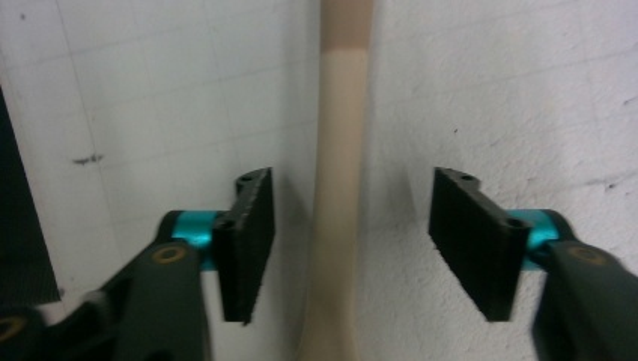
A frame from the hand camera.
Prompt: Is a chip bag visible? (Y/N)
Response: N.

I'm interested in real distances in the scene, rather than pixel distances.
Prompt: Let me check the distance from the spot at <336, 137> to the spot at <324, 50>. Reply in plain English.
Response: Straight-line distance, the spot at <336, 137> to the spot at <324, 50>: 1.2 inches.

